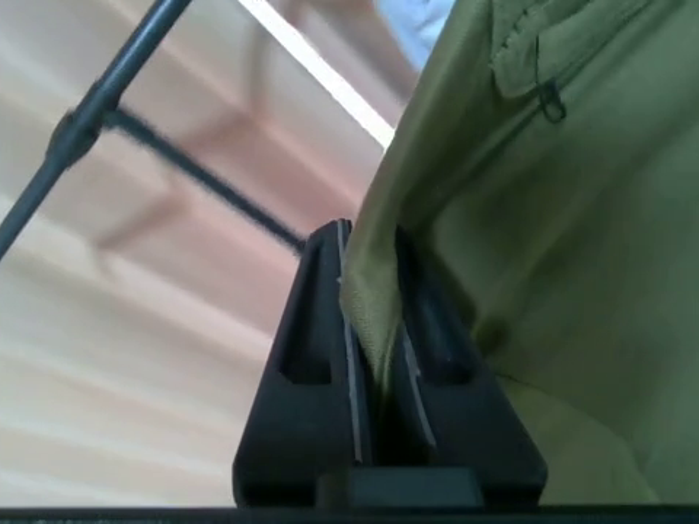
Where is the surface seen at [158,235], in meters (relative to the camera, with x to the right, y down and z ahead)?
(-0.298, -0.042, 0.735)

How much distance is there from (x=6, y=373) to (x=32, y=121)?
47.8 centimetres

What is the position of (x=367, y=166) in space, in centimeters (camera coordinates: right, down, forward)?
(2.6, -15.3, 77.9)

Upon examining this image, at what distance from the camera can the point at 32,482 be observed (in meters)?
1.017

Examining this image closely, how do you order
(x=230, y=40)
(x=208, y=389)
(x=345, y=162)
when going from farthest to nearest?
(x=208, y=389) > (x=345, y=162) > (x=230, y=40)

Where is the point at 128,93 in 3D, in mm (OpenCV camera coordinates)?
(-282, -215, 602)

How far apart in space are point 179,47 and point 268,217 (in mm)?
264

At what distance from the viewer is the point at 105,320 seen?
2.666ft

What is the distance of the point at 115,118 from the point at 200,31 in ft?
0.713

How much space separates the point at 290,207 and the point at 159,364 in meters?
0.404

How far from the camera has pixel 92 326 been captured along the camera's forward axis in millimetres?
806

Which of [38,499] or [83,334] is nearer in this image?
[83,334]

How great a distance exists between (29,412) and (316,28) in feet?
2.804

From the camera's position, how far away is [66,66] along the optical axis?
55.2 centimetres

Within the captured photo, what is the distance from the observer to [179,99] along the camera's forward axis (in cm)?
64.6

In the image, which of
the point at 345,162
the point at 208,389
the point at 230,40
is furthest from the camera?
the point at 208,389

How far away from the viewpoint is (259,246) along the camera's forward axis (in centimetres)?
85.9

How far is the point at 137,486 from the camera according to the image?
3.688ft

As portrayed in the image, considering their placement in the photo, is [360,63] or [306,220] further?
[306,220]

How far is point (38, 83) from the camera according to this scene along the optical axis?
1.801ft

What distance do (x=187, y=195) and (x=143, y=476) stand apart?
73.2 centimetres

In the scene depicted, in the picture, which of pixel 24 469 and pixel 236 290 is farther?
pixel 24 469

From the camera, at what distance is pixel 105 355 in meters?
0.843
